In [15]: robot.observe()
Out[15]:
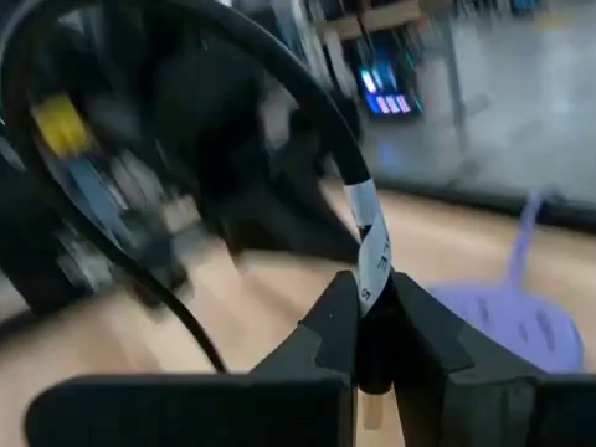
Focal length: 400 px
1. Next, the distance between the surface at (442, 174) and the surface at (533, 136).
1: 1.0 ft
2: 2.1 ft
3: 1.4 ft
2
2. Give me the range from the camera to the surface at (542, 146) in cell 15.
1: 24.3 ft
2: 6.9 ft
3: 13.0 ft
2
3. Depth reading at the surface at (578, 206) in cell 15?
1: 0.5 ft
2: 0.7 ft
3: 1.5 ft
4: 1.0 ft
4
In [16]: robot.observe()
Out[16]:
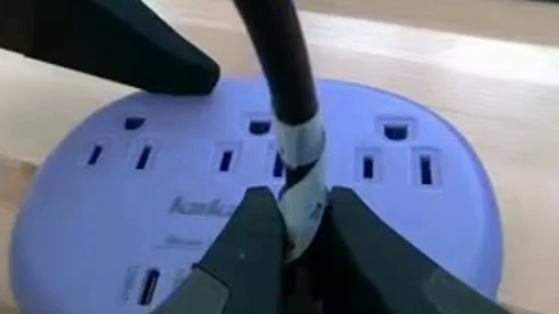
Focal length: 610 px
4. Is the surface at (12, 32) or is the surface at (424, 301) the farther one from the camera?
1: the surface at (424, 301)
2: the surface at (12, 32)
2
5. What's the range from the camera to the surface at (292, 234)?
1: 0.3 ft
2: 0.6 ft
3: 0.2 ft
1
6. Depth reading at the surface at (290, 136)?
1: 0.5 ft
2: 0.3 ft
2
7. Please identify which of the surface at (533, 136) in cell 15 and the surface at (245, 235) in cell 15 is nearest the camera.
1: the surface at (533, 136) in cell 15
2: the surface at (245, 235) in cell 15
2
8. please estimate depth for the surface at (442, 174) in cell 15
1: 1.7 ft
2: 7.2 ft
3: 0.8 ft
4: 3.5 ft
2
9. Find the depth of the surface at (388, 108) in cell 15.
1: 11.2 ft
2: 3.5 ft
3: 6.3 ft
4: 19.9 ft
1
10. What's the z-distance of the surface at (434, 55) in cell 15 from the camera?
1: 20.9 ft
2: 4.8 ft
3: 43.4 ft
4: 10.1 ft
4
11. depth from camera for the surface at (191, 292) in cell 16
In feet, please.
0.2 ft
